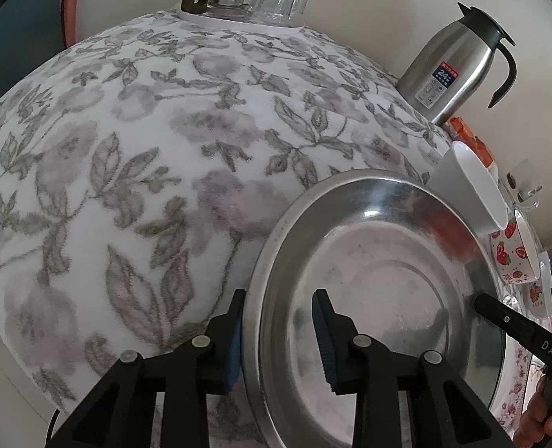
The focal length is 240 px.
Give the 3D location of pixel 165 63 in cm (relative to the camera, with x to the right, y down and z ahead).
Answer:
(-12.6, -18.7, 21.0)

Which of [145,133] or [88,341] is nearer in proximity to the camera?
[88,341]

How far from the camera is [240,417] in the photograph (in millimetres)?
97

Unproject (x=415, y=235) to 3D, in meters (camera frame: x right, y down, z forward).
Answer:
(0.116, 0.009, 0.177)

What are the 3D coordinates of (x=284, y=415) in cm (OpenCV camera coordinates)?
(0.4, 10.0, 9.6)

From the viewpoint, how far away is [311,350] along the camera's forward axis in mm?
124

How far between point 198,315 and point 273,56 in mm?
327

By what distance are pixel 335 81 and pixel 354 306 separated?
11.68 inches

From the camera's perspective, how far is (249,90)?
0.217 metres

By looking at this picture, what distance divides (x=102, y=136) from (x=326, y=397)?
0.244 m

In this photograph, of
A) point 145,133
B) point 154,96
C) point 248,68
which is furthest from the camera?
point 248,68

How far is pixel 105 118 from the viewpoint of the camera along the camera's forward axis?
6.10 inches

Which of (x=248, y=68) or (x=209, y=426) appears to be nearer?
(x=209, y=426)

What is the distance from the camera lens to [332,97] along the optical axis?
258 millimetres

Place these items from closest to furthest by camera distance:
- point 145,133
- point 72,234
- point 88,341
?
point 88,341
point 72,234
point 145,133

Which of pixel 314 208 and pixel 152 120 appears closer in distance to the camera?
pixel 314 208

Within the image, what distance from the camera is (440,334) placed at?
0.495 feet

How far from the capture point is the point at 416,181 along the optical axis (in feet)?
0.538

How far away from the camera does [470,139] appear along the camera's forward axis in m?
0.333

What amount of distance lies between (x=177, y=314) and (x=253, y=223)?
0.073 metres

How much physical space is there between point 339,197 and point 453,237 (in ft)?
0.412

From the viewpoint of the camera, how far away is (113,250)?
117 millimetres

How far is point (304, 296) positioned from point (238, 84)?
0.698 ft
